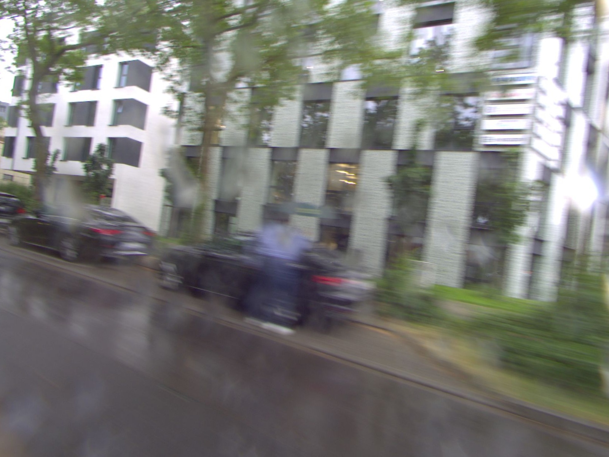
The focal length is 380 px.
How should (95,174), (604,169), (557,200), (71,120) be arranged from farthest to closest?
(71,120)
(95,174)
(557,200)
(604,169)

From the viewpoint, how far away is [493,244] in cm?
1682

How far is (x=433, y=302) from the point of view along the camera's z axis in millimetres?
7283

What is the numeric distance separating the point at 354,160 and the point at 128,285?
49.8 ft

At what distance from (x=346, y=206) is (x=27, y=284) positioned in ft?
61.0

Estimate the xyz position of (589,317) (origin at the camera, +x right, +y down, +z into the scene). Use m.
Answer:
(3.93, 1.18, 4.92)

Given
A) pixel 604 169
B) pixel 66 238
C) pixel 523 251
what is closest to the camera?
pixel 604 169

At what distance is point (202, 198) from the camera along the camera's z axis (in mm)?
11592

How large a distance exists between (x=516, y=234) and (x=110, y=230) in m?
15.8

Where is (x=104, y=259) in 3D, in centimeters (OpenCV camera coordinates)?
(-579, 87, 1128)

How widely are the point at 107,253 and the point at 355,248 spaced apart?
13.2 m

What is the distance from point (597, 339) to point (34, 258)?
11.6m

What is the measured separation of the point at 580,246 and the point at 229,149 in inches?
885

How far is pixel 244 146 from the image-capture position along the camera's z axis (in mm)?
25128

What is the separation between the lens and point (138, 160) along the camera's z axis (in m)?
32.0

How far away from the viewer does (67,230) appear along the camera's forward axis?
378 inches

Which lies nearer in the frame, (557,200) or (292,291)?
(292,291)

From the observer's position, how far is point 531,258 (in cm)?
1801

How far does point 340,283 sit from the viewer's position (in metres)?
5.89

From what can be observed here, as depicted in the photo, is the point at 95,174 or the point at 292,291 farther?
the point at 95,174

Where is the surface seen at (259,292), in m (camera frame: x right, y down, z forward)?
(-0.68, 0.95, 5.78)

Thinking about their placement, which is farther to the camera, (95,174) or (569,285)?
(95,174)

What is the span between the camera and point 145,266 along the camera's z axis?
409 inches
